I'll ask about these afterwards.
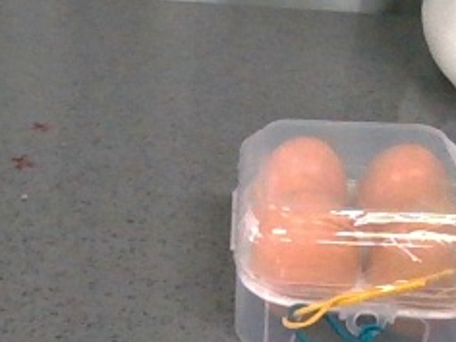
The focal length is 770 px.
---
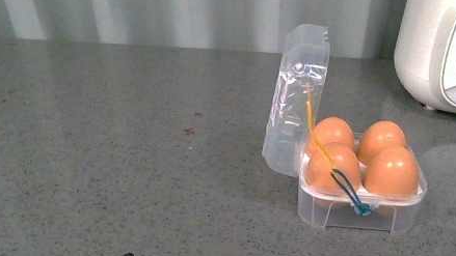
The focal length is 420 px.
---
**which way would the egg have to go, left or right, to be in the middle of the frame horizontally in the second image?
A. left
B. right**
A.

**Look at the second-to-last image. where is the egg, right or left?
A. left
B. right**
B.

